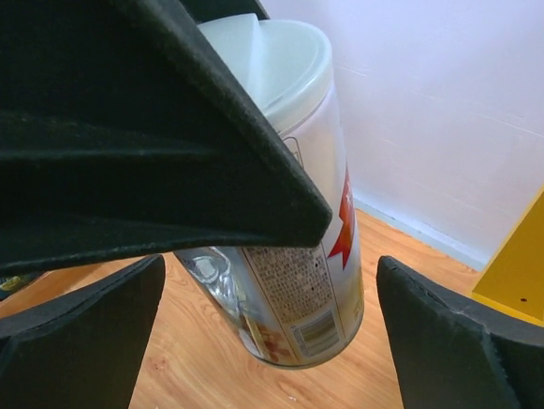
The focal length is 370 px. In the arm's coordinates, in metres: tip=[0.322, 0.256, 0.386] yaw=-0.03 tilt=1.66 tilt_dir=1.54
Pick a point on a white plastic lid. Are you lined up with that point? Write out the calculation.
White plastic lid: at (278, 57)
Where the gripper would land if lowered vertically: (268, 265)
Offset right in the image ≈ 0.003 m
Offset up in the image ≈ -0.002 m
Image right, in the arm's axes = (cos(yaw), sin(yaw)) = (cos(-0.03), sin(-0.03)) = (1.000, -0.030)
Image up, in the arm's axes = (-sin(yaw), cos(yaw)) = (0.030, 1.000)
Move = offset right × image right + offset up × image up = 0.003 × (1.000, -0.030) + (-0.002) × (0.030, 1.000) = (0.003, -0.002) m
Target = tip + move = (0.322, 0.256) + (0.003, -0.002) = (0.325, 0.254) m
Length of the move = √(0.003² + (-0.002)²) = 0.004 m
Lined up (within 0.02 m)? 0.004 < 0.02, so yes
